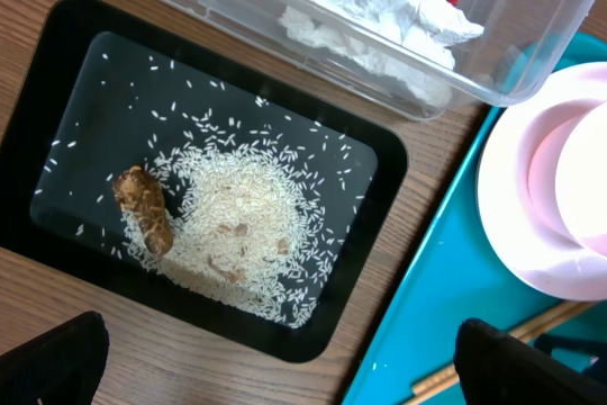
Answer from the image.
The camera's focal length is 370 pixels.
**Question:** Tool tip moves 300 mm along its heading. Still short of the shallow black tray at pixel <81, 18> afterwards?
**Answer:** Nope.

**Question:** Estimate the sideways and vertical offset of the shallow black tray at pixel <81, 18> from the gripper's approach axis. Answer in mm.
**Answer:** 145 left, 77 up

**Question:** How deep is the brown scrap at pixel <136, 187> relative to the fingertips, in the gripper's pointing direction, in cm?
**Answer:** 17.6

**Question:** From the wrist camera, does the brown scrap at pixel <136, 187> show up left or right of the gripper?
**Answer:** left

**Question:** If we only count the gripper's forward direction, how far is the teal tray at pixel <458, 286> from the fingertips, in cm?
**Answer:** 17.6

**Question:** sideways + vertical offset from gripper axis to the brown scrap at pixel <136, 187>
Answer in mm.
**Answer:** 108 left, 36 down

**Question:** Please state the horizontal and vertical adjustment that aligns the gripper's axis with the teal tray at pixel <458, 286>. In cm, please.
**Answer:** 14.9 right, 12.7 down

